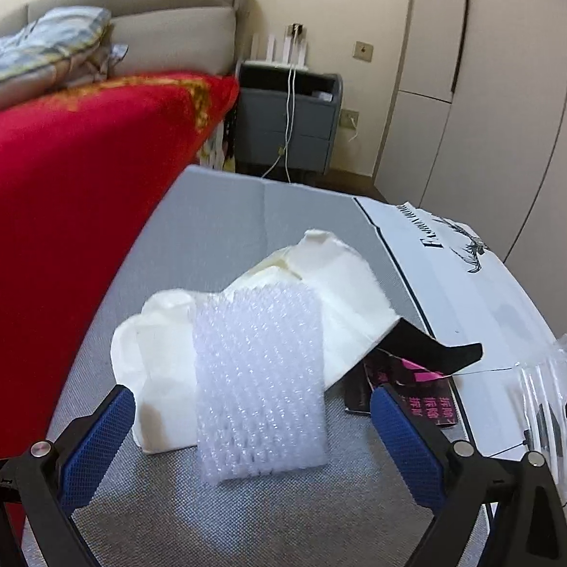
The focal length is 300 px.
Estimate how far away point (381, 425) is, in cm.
9.8
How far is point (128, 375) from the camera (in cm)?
12.5
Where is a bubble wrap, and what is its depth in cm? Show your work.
Pixel: (257, 342)
Edge pixels: (197, 386), (322, 380)
Apparent size = √((322 − 197)² + (386 − 380)²) = 125 px
Physical size ≈ 5.6 cm
Depth = focal length × physical size / apparent size = 300 × 5.6 / 125 = 13.4 cm
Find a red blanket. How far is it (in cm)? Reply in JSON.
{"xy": [12, 248], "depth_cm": 11.1}
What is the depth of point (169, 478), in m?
0.113
